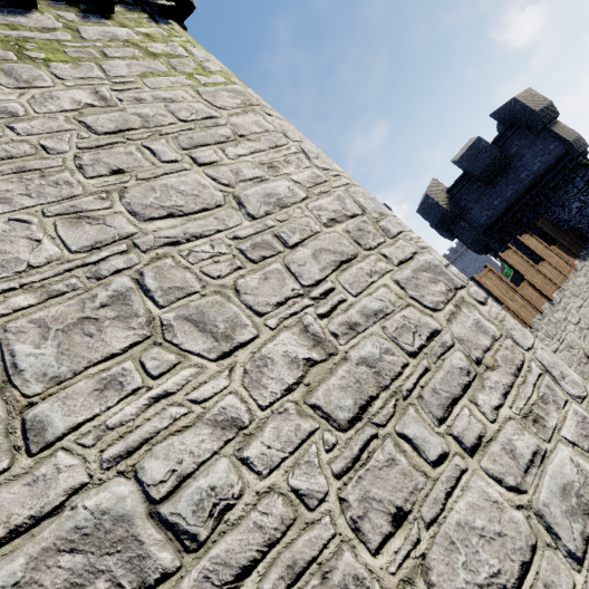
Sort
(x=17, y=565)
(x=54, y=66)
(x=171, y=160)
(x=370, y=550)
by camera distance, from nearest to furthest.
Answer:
(x=17, y=565) < (x=370, y=550) < (x=171, y=160) < (x=54, y=66)

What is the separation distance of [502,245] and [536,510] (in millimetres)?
16357

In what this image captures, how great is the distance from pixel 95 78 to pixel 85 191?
2.01 meters

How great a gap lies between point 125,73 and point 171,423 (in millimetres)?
4378

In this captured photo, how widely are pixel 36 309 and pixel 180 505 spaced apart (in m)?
1.55

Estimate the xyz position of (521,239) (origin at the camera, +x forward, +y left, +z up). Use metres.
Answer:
(13.16, -8.54, 2.09)

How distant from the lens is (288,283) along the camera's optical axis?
3126 mm

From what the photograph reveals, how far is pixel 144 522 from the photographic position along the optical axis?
6.17 ft

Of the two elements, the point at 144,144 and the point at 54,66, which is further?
the point at 54,66

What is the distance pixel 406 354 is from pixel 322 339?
0.76m

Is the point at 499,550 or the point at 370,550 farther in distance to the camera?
the point at 499,550

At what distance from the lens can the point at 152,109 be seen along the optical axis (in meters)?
4.12

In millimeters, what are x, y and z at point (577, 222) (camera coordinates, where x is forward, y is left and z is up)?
(15036, -12209, 3115)

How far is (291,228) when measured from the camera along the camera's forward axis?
358 cm

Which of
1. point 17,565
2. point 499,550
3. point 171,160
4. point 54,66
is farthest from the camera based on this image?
point 54,66

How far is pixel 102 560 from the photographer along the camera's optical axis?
1.75 meters

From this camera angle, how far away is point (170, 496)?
1.98m

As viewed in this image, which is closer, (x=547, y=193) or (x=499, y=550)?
(x=499, y=550)

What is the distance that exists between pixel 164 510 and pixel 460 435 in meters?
2.10

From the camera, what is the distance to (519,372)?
3.29 m

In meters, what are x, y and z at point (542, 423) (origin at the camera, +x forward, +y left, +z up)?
(3.00, -2.12, -1.09)

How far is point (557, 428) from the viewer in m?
3.01

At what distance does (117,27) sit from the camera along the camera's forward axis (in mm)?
5098
